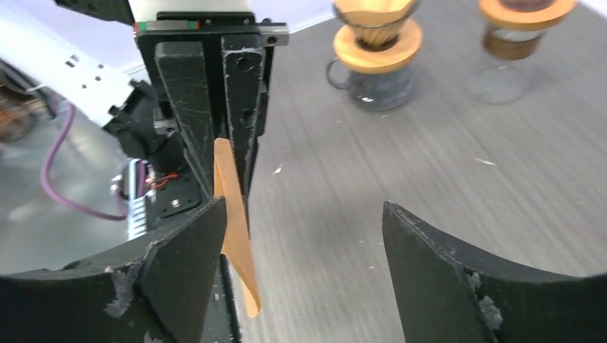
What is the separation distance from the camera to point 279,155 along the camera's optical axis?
51.0 centimetres

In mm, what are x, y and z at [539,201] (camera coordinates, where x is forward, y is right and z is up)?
(392, 292, -38)

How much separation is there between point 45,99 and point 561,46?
0.97 meters

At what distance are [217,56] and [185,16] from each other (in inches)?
0.96

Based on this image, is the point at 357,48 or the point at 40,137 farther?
the point at 40,137

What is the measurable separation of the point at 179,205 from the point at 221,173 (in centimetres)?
34.3

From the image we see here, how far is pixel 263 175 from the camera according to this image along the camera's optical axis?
496 millimetres

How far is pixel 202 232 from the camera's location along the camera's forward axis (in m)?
0.12

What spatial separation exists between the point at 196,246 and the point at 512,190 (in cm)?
42.2

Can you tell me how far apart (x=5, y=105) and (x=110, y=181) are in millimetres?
294

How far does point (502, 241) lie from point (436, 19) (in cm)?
44.3

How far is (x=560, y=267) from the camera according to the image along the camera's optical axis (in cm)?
34.9

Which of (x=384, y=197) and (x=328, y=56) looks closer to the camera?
(x=384, y=197)

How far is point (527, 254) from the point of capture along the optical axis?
36.3 centimetres

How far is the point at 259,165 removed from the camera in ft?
1.66

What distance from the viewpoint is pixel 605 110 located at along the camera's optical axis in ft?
1.44

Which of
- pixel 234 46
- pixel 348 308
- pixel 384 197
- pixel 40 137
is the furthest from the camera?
pixel 40 137

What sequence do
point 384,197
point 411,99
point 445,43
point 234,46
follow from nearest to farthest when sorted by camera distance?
1. point 234,46
2. point 384,197
3. point 411,99
4. point 445,43

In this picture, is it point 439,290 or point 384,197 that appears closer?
point 439,290

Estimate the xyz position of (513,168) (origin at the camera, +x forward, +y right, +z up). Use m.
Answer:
(0.421, 0.279, 0.005)

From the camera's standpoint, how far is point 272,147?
0.52 meters

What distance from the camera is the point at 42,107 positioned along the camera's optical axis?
689 millimetres

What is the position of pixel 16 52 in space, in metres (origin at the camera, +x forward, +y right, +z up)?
(0.350, -0.308, 0.128)
